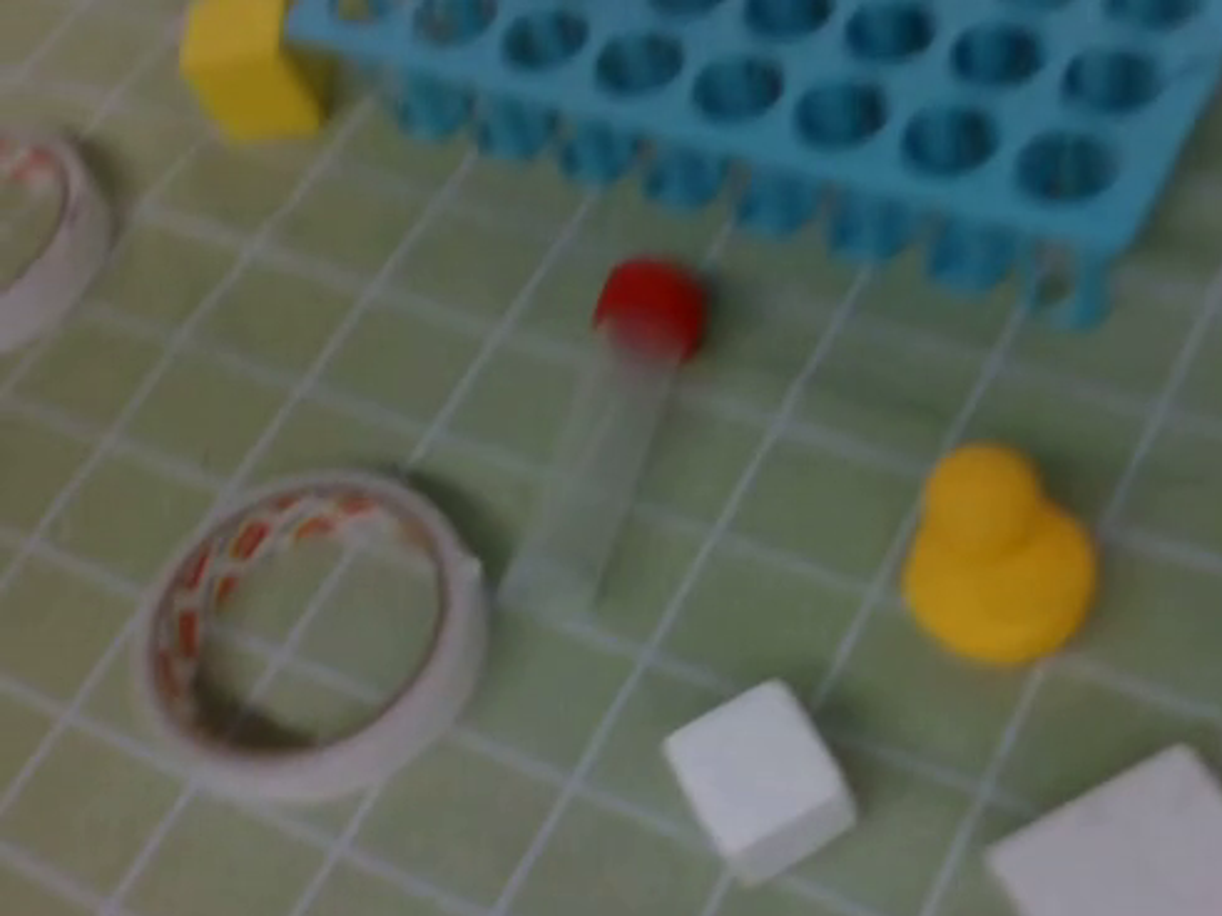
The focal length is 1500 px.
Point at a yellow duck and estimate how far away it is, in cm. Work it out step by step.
Position in the image: (999, 583)
Edges: (979, 660), (1029, 463)
Span in pixels = sqrt((1029 - 979)**2 + (660 - 463)**2) = 203 px
Actual span ~ 5.0 cm
Depth = focal length * actual span / span in pixels = 1500 * 5.0 / 203 = 36.9 cm
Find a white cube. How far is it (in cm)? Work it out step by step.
Position in the image: (760, 777)
Edges: (720, 709), (806, 858)
Span in pixels = sqrt((806 - 720)**2 + (858 - 709)**2) = 172 px
Actual span ~ 4.1 cm
Depth = focal length * actual span / span in pixels = 1500 * 4.1 / 172 = 35.8 cm
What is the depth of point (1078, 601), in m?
0.365
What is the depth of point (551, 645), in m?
0.404
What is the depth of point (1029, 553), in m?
0.363
